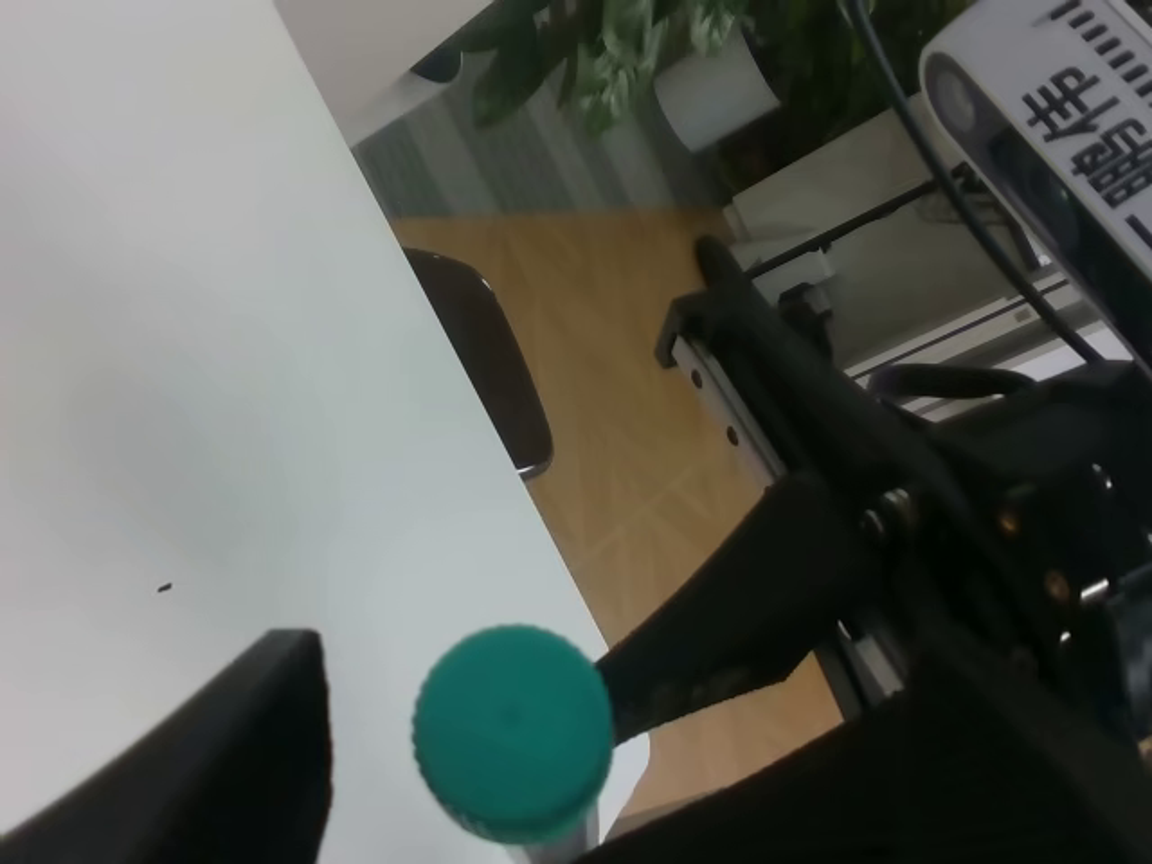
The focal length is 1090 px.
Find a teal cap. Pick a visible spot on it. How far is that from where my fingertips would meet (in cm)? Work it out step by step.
Where the fingertips would meet: at (615, 702), depth ≈ 12.4 cm
Teal cap: at (513, 711), depth ≈ 11.7 cm
Forward = object depth − fingertip depth = 11.7 − 12.4 = -0.7 cm
Right of the fingertips ≈ -1.1 cm
Down from the fingertips ≈ -0.1 cm
Straight-line distance = √(forward² + right² + down²) = √((-0.7)² + (-1.1)² + (-0.1)²) = 1.3 cm
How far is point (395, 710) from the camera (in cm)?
45.5
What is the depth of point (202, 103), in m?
0.503
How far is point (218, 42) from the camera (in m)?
0.535
